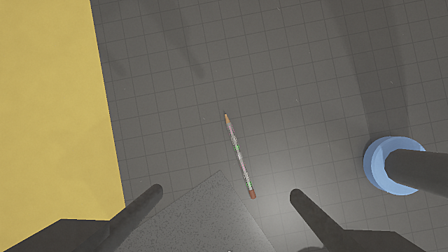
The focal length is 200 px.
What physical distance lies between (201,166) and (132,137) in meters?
0.126

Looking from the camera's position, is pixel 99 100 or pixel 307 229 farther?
pixel 99 100

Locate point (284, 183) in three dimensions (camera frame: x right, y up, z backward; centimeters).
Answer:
(9.9, -9.4, -33.0)

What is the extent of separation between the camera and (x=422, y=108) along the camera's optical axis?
32.9cm

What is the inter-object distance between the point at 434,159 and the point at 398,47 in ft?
0.649

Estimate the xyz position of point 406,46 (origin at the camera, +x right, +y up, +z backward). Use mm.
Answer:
(301, 131, -333)

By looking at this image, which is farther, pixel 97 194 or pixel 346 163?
pixel 97 194

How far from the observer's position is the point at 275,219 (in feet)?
1.079

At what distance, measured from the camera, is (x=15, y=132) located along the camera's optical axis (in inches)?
48.60

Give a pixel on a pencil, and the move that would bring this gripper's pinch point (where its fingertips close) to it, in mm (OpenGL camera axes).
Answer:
(240, 157), offset (25, -5, -188)

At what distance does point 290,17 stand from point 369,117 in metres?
0.212

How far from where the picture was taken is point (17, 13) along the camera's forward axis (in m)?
1.255

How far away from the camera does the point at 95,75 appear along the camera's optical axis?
1.235m

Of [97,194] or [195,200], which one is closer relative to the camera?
[195,200]

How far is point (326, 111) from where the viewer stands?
33.2 cm

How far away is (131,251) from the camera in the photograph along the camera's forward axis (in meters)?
0.331

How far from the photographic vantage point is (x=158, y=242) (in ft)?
1.083

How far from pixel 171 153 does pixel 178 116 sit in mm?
63
